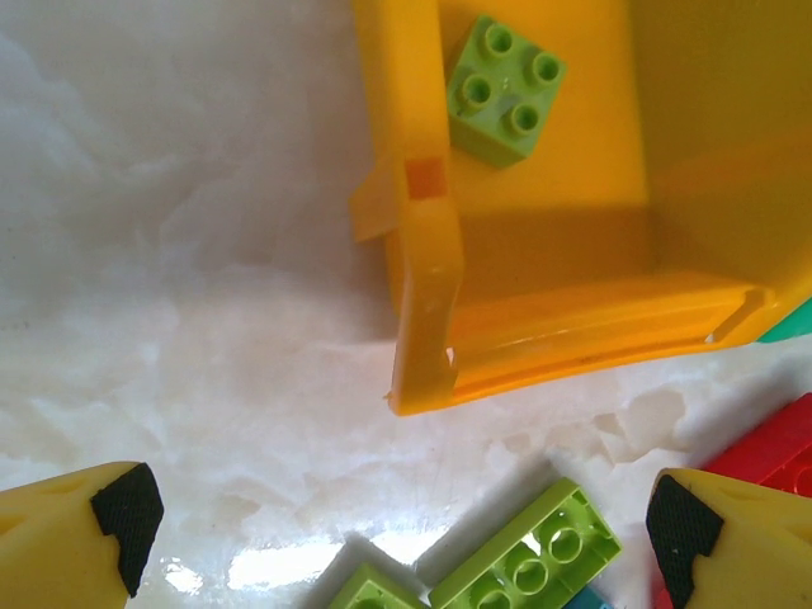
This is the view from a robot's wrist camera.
To grasp the green brick, what opening width is needed (cm)?

3.1 cm

distance from camera to the green brick (cm)?

14.7 cm

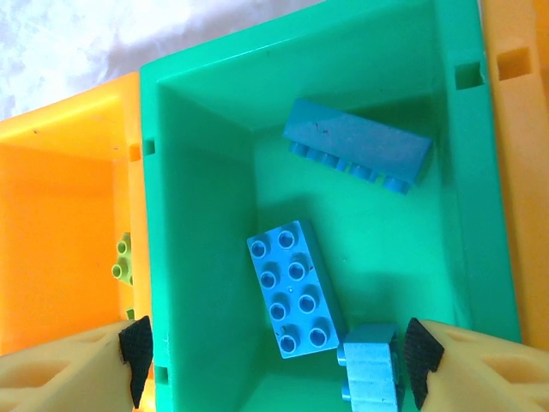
To grasp the blue eight-stud brick located at (x=293, y=287), what opening width is needed (cm)?

3.5 cm

distance from camera to the green open-top plastic bin located at (x=206, y=102) (cm)?

15.9 cm

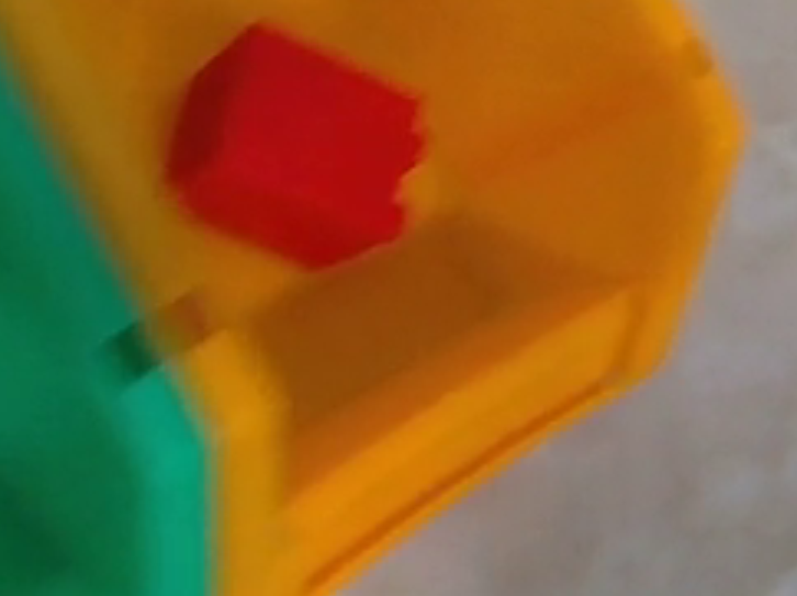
To grasp the red lego, what opening width is needed (cm)?

4.9 cm

distance from camera to the red lego (cm)?

24.7 cm

